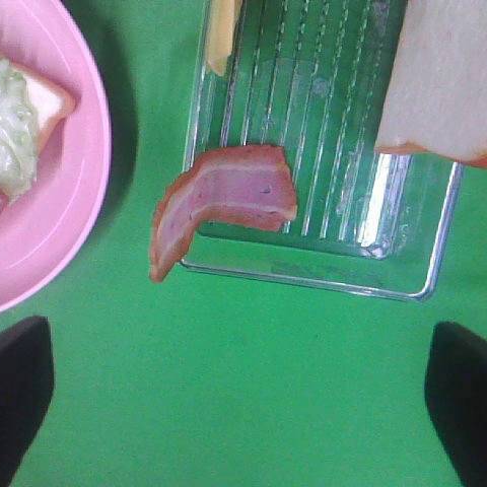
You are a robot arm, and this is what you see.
> Tell me whether the jaws would still fall short of the slice at (477, 96) once pushed 0.2 m along their axis.
A. Yes
B. No
B
> Relative to the claw's center line in the wrist camera, how far up or down is the slice at (477, 96)?
A. down 0.048 m
B. up 0.048 m
B
> Which way should I jog the tool to line it up with the slice at (477, 96), left or right?
A. right
B. left
A
> Please find the distance between the bacon strip at (235, 185) and the gripper's fingertips.
A. 0.165 m
B. 0.113 m
A
